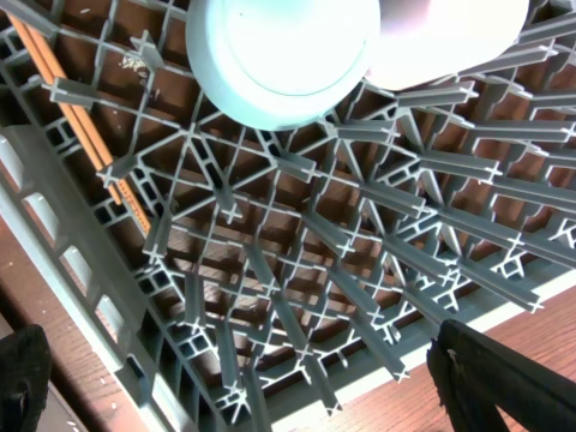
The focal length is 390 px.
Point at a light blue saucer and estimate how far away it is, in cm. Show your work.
Position in the image: (281, 54)
Edges: (190, 64), (370, 64)
Apparent size = 370 - 190 = 180 px
Real size ≈ 10.5 cm
Depth = focal length * real size / apparent size = 390 * 10.5 / 180 = 22.8 cm
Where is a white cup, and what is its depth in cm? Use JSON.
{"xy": [455, 24], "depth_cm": 20.3}
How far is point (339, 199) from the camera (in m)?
0.327
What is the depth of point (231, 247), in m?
0.328
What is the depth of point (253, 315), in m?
0.345
